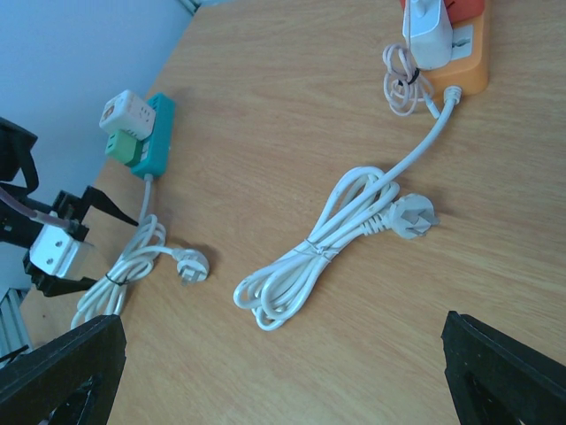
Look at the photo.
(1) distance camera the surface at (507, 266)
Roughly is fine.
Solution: The surface at (507, 266) sits about 9 in away.
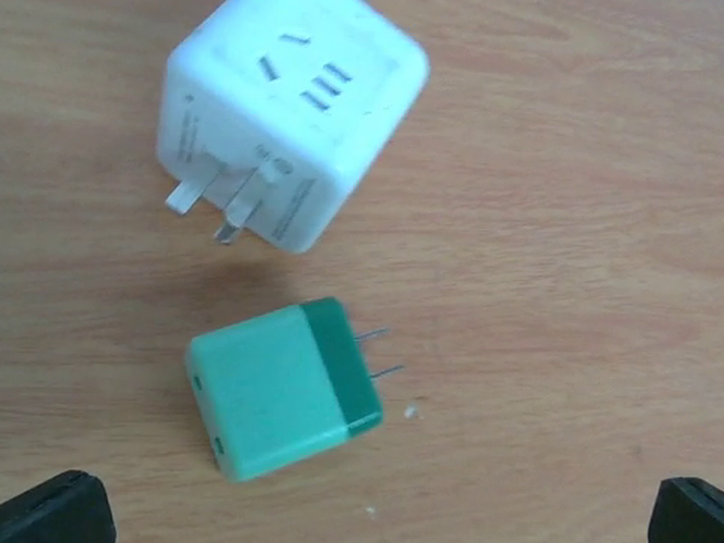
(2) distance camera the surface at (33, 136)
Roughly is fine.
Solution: The surface at (33, 136) sits about 7 in away.
